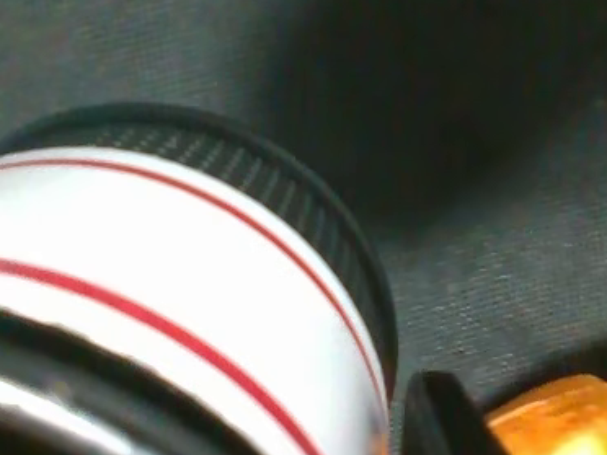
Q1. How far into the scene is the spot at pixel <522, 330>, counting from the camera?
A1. 268mm.

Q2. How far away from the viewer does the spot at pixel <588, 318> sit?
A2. 267mm.

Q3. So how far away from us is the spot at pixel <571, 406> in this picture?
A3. 247mm.

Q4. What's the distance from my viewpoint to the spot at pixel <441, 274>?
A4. 267mm.

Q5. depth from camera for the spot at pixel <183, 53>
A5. 259mm.

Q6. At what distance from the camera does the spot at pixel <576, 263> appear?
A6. 264mm.

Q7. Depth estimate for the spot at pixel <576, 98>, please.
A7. 256mm.

